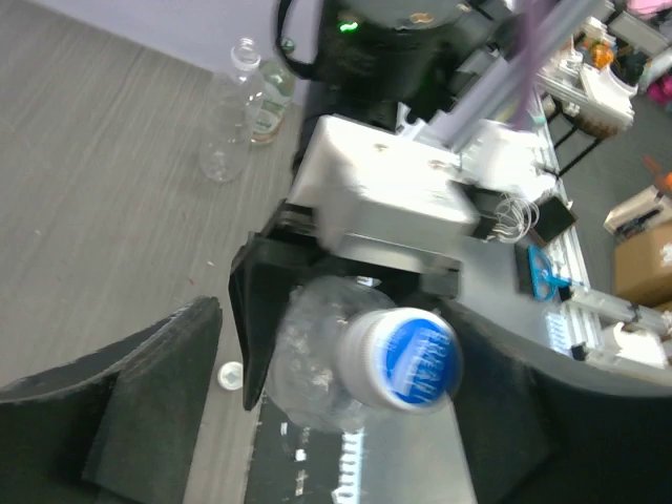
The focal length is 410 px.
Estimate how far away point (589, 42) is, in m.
1.225
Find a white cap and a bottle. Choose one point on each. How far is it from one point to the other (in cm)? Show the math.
White cap: pixel (400, 356), depth ~ 11.5 cm
Bottle: pixel (355, 359), depth ~ 11.9 cm
Offset across the image ~ 1.3 cm
Depth offset = 11.9 - 11.5 = 0.4 cm
Distance = sqrt(offset across the image**2 + depth offset**2) = sqrt(1.3**2 + 0.4**2) = 1.4 cm
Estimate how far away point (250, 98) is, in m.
0.478
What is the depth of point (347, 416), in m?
0.147
